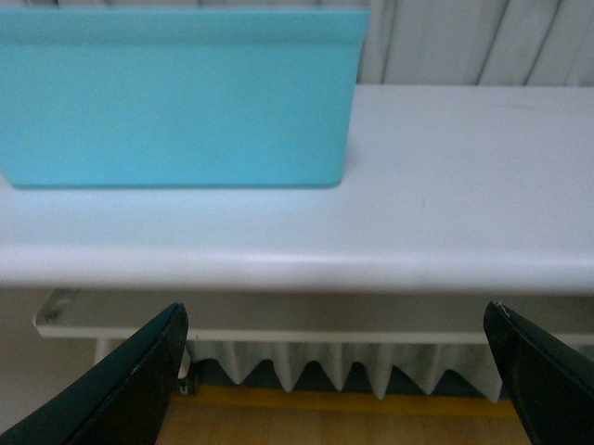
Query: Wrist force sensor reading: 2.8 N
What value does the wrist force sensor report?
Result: 2.8 N
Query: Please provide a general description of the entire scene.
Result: A teal, box-like object rests on a broad white surface, with pale vertical folds or panels behind it. Beneath the surface are a pale horizontal ledge, a row of light, pointed shapes and a brownish area. Two dark gripper fingers extend into view from the lower corners, and the image is somewhat blurry.
Query: The teal box at (x=175, y=97): lateral and vertical shift needed to align the TCP?
Result: For a straight-on approach to the teal box at (x=175, y=97), shift the end effector 89 mm left and 22 mm up.
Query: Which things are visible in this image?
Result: A teal box-like object, a white surface and two dark gripper fingers.
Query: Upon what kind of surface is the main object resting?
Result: A smooth white surface, resembling a tabletop.
